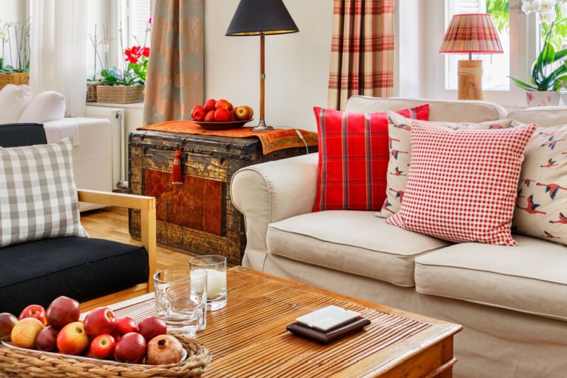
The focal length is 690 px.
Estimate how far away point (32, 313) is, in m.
1.371
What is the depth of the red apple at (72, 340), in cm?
127.3
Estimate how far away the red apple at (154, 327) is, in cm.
133.0
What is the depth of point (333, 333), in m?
1.607
